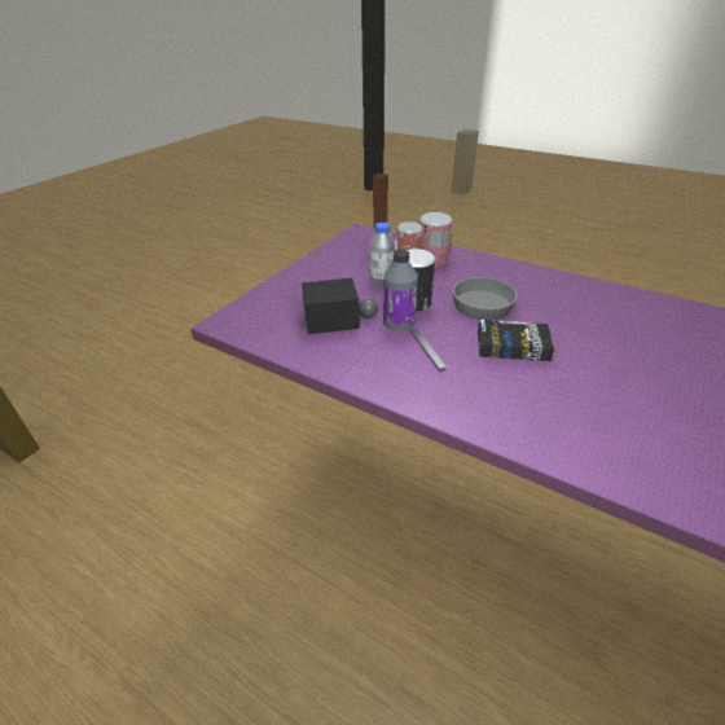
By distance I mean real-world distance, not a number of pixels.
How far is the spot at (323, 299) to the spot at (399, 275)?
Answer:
around 15.0 centimetres
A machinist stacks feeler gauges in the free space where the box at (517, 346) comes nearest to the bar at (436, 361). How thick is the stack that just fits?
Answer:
around 7.5 centimetres
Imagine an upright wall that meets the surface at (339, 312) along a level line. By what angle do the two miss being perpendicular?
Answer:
around 90 deg
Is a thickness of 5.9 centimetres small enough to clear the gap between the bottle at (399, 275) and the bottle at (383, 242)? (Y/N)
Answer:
Y
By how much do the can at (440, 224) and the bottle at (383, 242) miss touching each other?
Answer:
around 8.6 centimetres
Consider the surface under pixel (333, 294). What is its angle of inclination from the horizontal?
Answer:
around 1 deg
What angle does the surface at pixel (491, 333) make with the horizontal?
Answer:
around 0 deg
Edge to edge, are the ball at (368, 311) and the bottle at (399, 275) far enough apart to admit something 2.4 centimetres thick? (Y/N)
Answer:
N
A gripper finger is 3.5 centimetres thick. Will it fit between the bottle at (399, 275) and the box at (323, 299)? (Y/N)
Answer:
Y
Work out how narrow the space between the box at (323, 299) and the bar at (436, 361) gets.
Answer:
around 9.9 centimetres
